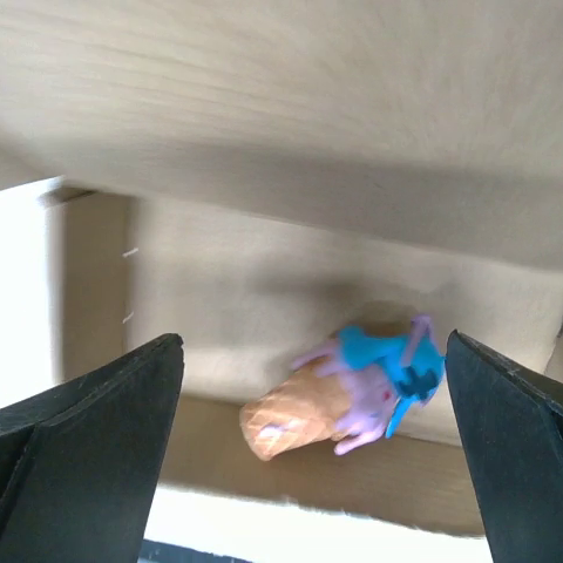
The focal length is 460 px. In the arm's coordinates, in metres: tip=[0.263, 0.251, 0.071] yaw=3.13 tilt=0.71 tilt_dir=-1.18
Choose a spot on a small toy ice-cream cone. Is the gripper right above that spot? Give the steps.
Small toy ice-cream cone: pixel (298, 415)
Spot straight below the gripper: (354, 301)
Offset right in the picture: about -0.014 m
Offset up in the picture: about -0.039 m
Picture right, in the arm's axes = (cos(yaw), sin(yaw)) = (cos(3.13), sin(3.13)) = (-1.000, 0.012)
Picture up, in the arm's axes = (-sin(yaw), cos(yaw)) = (-0.012, -1.000)
Move = offset right * picture right + offset up * picture up = -0.014 * (-1.000, 0.012) + (-0.039) * (-0.012, -1.000) = (0.014, 0.039) m
Target = tip + move = (0.263, 0.251) + (0.014, 0.039) = (0.277, 0.290) m
Length of the move = sqrt(0.014^2 + 0.039^2) = 0.041 m
Lined up (within 0.02 m)? 0.041 >= 0.02, so no
